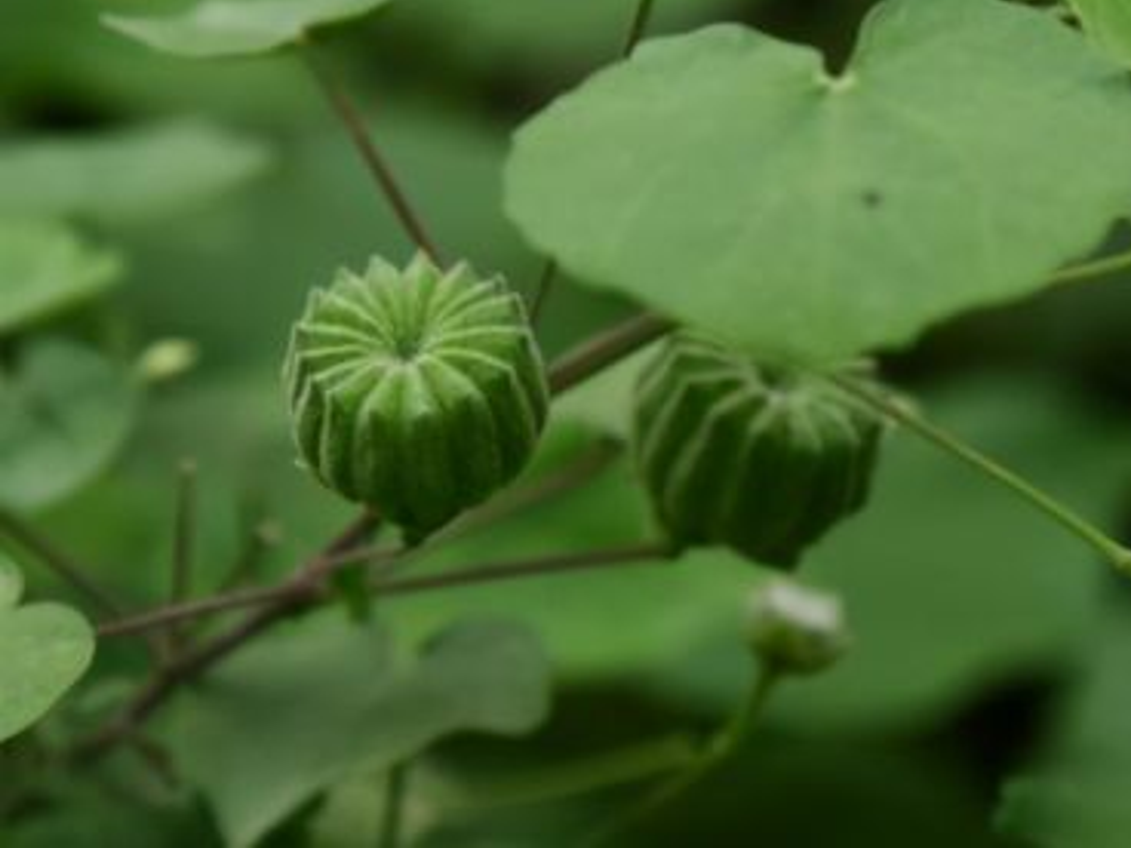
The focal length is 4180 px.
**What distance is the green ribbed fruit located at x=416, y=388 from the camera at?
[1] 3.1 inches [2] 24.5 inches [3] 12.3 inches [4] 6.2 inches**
3

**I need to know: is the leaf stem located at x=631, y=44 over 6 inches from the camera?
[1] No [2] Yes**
2

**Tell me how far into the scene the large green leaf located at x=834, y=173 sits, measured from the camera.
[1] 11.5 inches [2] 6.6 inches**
1

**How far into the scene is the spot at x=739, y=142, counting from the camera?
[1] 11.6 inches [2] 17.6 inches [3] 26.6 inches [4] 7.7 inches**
1

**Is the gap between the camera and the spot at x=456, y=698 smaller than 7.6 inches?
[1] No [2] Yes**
1

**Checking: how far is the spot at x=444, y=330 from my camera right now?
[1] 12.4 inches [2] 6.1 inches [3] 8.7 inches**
1

